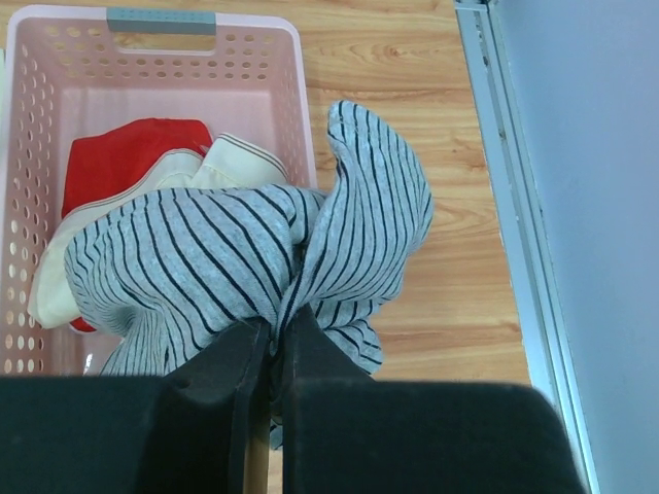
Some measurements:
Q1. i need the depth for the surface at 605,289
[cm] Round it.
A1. 45

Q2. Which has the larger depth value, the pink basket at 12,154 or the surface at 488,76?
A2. surface at 488,76

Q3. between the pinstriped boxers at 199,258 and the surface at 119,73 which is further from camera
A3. surface at 119,73

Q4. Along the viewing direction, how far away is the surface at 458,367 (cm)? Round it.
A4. 40

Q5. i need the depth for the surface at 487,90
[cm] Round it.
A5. 52

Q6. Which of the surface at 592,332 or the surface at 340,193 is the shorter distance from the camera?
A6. surface at 340,193

